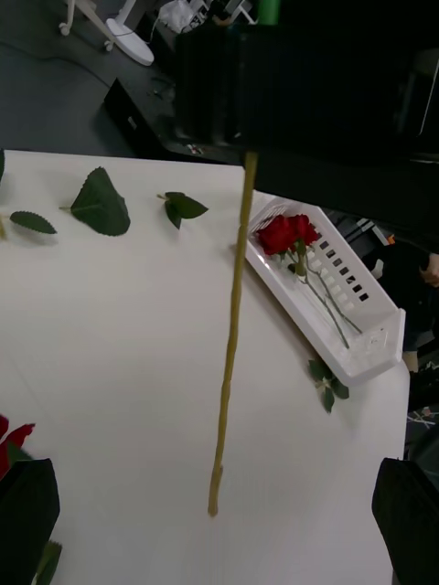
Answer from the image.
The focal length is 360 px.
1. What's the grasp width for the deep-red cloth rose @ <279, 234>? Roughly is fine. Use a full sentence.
For the deep-red cloth rose @ <279, 234>, the width is 7 cm.
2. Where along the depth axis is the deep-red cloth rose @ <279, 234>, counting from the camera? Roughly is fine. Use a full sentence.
Along the camera's viewing axis, the deep-red cloth rose @ <279, 234> is 71 cm out.
